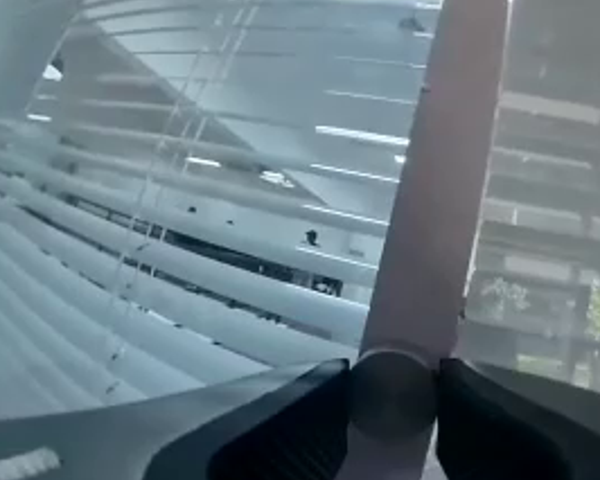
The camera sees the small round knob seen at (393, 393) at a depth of one hundred five millimetres.
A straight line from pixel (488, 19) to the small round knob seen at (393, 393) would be one hundred forty-four millimetres long.
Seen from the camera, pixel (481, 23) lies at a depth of one hundred three millimetres.
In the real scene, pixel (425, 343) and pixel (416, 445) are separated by thirty-five millimetres, point to point.
